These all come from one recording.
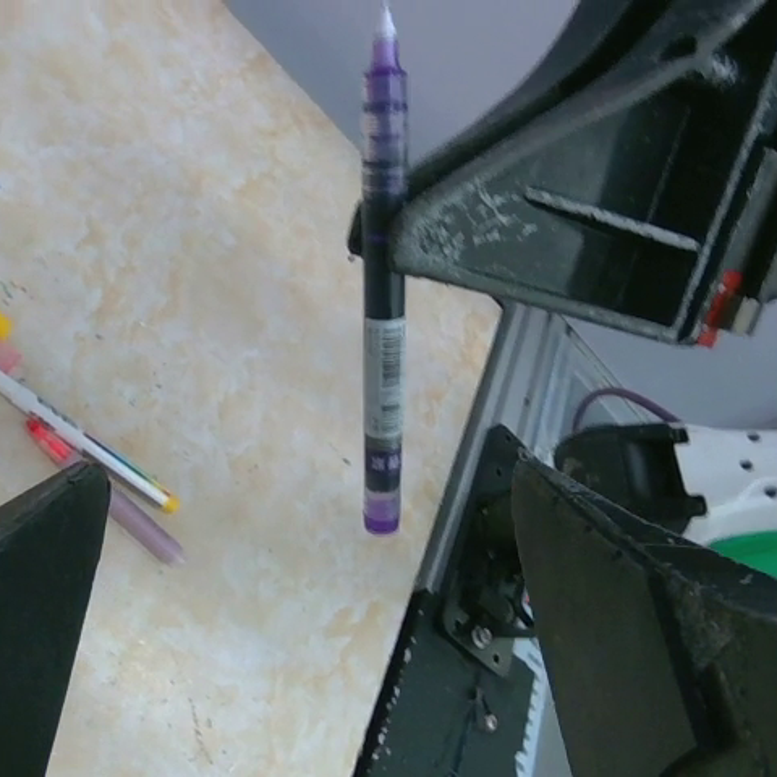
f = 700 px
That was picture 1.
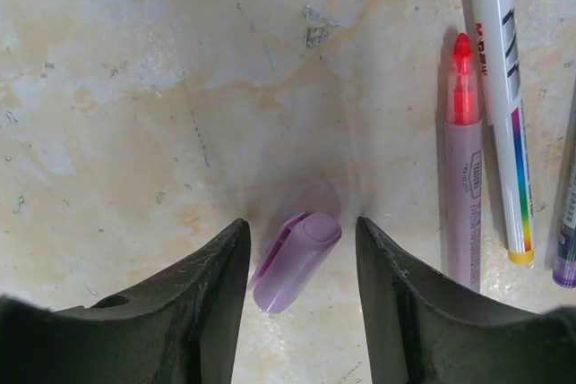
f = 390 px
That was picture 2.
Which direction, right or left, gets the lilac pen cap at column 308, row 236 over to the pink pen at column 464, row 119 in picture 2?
Right
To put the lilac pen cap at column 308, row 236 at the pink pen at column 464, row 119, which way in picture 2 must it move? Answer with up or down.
Up
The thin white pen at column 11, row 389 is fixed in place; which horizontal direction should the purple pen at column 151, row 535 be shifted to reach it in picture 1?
Left
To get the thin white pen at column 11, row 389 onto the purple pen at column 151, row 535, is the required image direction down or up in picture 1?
Down
